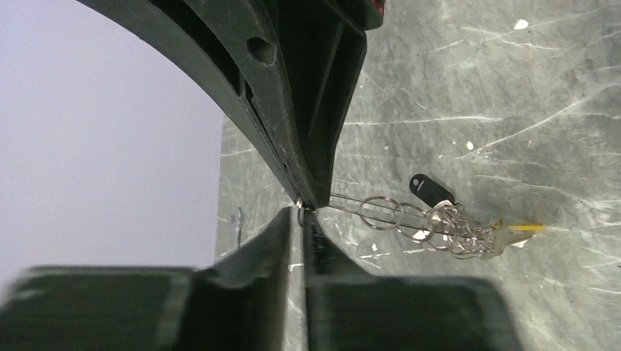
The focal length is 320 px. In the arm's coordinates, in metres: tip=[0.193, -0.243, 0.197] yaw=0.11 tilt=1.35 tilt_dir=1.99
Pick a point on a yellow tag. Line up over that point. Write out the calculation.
Yellow tag: pixel (523, 228)
Going straight down, the gripper lands at: (485, 241)
Offset right in the picture ~ 0.029 m
Offset up in the picture ~ 0.007 m
Picture right, in the arm's axes = (cos(yaw), sin(yaw)) = (cos(0.11), sin(0.11)) = (0.994, 0.110)
Picture up, in the arm's axes = (-sin(yaw), cos(yaw)) = (-0.110, 0.994)
Move = offset right * picture right + offset up * picture up = 0.029 * (0.994, 0.110) + 0.007 * (-0.110, 0.994) = (0.028, 0.010) m
Goal = tip + move = (0.193, -0.243) + (0.028, 0.010) = (0.221, -0.233) m
Distance to move = sqrt(0.028**2 + 0.010**2) = 0.030 m
Lined up before moving (within 0.02 m)? 0.030 >= 0.02, so no
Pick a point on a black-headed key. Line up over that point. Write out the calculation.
Black-headed key: pixel (430, 190)
Going straight down, the gripper lands at: (485, 241)
Offset right in the picture ~ -0.042 m
Offset up in the picture ~ 0.051 m
Picture right, in the arm's axes = (cos(yaw), sin(yaw)) = (cos(0.11), sin(0.11)) = (0.994, 0.110)
Picture up, in the arm's axes = (-sin(yaw), cos(yaw)) = (-0.110, 0.994)
Move = offset right * picture right + offset up * picture up = -0.042 * (0.994, 0.110) + 0.051 * (-0.110, 0.994) = (-0.047, 0.046) m
Goal = tip + move = (0.193, -0.243) + (-0.047, 0.046) = (0.146, -0.197) m
Distance to move = sqrt((-0.047)**2 + 0.046**2) = 0.066 m
Lined up before moving (within 0.02 m)? 0.066 >= 0.02, so no
